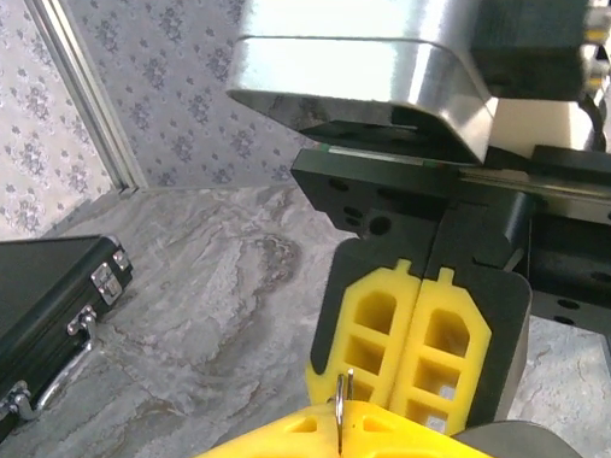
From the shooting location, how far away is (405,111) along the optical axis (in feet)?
0.246

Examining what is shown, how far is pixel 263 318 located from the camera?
46.3 centimetres

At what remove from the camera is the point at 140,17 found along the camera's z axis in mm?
731

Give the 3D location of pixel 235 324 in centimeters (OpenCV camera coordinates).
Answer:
(-6.8, 9.4, 46.4)

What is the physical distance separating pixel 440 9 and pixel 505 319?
71 mm

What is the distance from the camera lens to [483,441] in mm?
97

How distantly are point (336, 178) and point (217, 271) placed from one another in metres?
0.431

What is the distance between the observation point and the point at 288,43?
0.080 metres

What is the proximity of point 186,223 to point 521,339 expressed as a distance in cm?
59.9

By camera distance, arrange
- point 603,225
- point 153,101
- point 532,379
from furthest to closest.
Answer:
point 153,101 > point 532,379 > point 603,225

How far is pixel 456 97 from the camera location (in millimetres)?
76

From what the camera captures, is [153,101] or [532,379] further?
[153,101]

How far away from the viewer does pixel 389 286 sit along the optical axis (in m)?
0.122

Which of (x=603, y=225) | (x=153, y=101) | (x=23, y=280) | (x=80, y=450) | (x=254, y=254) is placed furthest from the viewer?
(x=153, y=101)

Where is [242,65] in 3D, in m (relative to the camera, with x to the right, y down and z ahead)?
(-0.011, -0.029, 0.085)

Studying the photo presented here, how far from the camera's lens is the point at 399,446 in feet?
0.230

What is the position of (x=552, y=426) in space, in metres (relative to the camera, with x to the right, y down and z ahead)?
(0.168, 0.134, 0.305)

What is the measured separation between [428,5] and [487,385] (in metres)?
0.082

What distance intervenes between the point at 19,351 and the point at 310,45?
43.3cm

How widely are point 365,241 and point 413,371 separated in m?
0.037

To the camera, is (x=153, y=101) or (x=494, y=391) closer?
(x=494, y=391)

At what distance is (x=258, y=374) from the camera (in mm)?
404

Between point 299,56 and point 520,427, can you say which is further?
point 520,427
